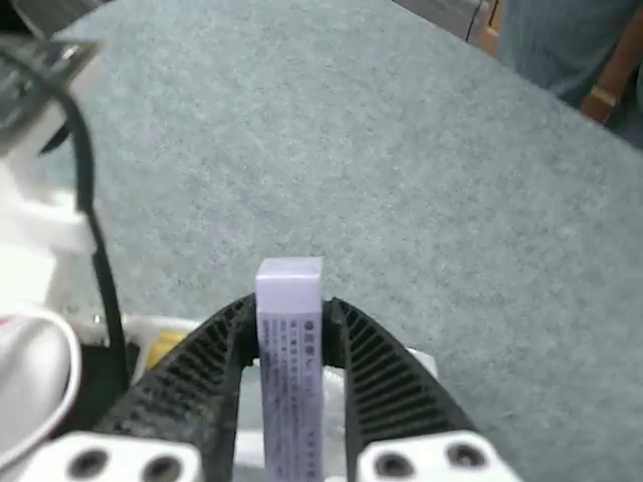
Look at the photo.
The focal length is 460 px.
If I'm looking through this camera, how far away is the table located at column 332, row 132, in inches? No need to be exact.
17 inches
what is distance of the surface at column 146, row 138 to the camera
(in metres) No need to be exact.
0.44 metres
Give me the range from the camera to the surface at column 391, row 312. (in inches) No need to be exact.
14 inches
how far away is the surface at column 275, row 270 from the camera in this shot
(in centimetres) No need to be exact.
12 centimetres
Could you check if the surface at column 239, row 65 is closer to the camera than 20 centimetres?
Nope
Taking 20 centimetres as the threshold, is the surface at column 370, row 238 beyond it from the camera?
Yep
